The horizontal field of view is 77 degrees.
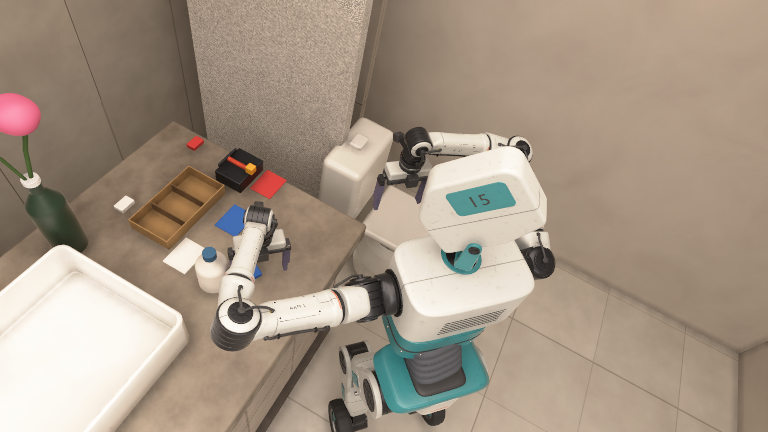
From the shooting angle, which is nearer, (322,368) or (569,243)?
(322,368)

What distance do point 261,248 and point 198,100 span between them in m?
1.652

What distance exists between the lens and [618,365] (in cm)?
244.3

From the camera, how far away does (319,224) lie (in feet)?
5.160

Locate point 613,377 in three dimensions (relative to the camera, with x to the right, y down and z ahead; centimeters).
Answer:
(114.7, 80.7, 239.9)

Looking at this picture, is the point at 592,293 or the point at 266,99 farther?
the point at 592,293

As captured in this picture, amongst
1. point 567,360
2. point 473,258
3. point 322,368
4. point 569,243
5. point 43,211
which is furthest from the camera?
point 569,243

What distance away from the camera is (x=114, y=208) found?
1.459 meters

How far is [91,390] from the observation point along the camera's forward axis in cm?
116.3

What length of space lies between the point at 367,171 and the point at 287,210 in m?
0.471

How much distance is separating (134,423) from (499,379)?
1635mm

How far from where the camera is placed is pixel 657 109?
1.916m

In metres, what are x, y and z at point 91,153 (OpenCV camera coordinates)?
(-1.249, -0.267, 2.048)

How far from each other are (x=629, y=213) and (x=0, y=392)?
2.440 meters

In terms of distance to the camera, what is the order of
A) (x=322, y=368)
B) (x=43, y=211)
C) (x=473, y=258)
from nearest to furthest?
(x=473, y=258), (x=43, y=211), (x=322, y=368)

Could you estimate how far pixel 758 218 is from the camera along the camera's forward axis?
2.037m

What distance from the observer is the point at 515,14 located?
1.914 meters

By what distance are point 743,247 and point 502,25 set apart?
4.845 feet

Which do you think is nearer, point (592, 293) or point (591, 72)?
point (591, 72)

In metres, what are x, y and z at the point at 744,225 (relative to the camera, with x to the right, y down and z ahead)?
(1.569, 0.041, 2.089)

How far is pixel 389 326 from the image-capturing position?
4.331 feet

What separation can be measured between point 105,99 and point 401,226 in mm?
1352

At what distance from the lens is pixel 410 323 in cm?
111.2
